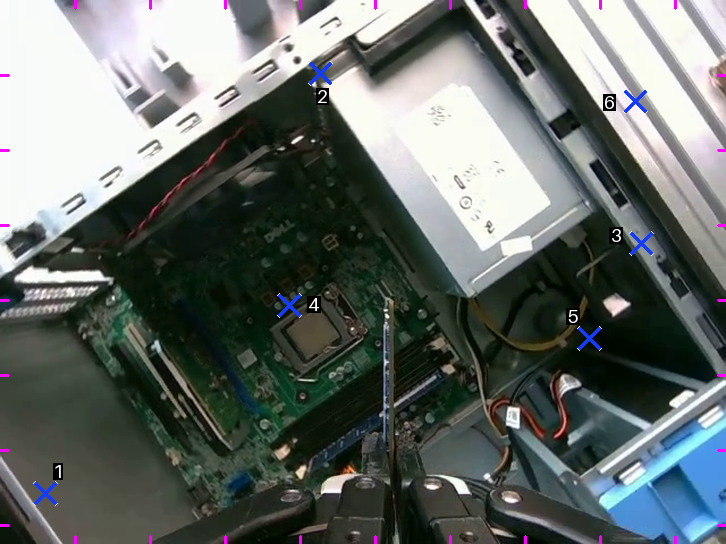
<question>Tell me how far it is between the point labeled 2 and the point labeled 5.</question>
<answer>About 30.1 cm apart.</answer>
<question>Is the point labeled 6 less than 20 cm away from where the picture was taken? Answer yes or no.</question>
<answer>No.</answer>
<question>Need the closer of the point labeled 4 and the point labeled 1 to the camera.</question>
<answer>Pretty sure it's the point labeled 1.</answer>
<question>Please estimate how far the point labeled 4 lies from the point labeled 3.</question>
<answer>My estimate is 24.9 cm.</answer>
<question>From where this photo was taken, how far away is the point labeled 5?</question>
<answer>It's 37.4 cm away.</answer>
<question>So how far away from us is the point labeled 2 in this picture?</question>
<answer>22.5 cm.</answer>
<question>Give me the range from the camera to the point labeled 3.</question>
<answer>I'd estimate 21.7 cm.</answer>
